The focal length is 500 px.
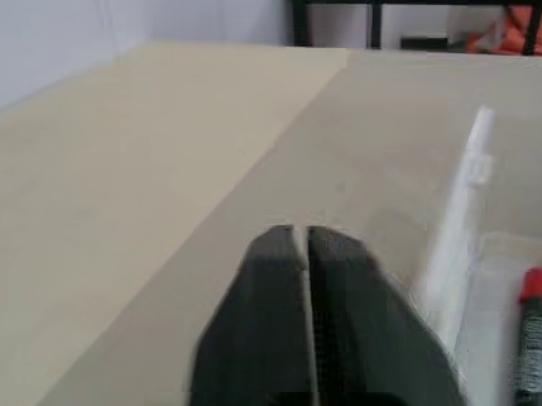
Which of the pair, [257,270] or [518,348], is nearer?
[257,270]

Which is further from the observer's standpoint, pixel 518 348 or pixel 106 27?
pixel 106 27

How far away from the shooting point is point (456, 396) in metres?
0.06

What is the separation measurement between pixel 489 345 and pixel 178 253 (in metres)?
0.20

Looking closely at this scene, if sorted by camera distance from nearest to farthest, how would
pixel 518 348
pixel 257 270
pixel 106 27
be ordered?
pixel 257 270 < pixel 518 348 < pixel 106 27

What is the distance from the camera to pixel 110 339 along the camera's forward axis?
275 mm

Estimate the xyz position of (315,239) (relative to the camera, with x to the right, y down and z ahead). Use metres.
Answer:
(0.007, 0.006, 0.086)

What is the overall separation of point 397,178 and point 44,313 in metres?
0.28

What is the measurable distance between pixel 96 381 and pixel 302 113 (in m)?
0.39

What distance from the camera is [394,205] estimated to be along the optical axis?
37.6 centimetres

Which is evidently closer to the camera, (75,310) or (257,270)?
(257,270)

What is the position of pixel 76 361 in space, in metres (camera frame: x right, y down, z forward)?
(-0.104, 0.085, 0.262)

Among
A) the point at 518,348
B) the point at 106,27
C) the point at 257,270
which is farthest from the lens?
the point at 106,27

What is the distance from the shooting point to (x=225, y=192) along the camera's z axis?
1.371 ft

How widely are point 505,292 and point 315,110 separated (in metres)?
0.34

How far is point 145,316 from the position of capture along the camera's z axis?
290 mm

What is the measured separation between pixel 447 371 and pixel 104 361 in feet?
0.77

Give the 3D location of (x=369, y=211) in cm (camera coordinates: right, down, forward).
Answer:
(7.2, 0.7, 37.3)

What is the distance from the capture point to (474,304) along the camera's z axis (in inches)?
10.74

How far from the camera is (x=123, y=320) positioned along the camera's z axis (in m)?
0.29

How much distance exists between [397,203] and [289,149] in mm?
140

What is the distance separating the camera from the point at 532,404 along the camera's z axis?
0.674ft

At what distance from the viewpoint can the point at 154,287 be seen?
31.4 cm
